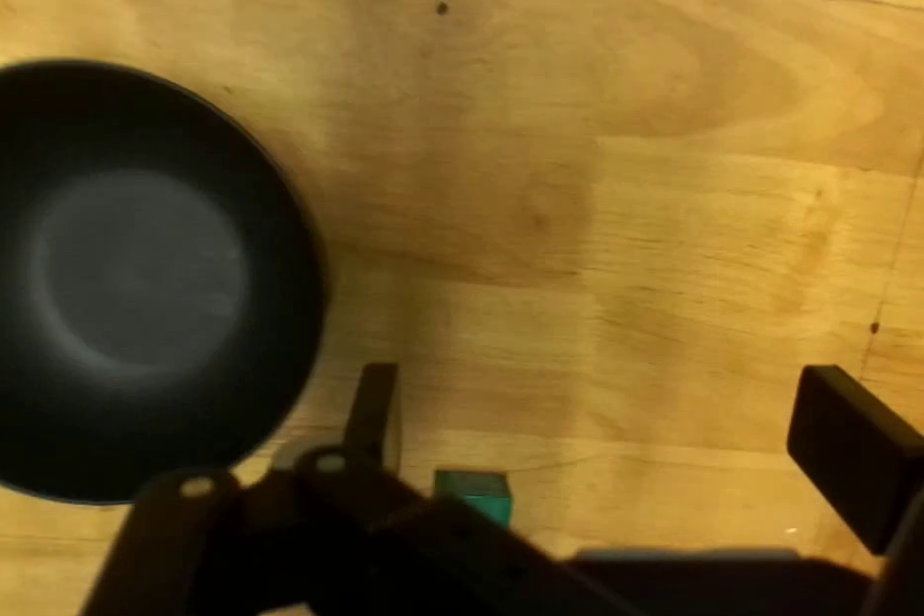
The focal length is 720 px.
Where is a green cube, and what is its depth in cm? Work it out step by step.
Pixel: (481, 486)
Opposite edges: (440, 470), (512, 504)
Span in the image = √((512 - 440)² + (504 - 470)²) = 80 px
True span ≈ 4.0 cm
Depth = focal length · true span / span in the image = 720 · 4.0 / 80 = 36.0 cm
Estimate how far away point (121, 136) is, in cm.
31.6
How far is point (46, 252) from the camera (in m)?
0.324
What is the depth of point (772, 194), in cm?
35.3
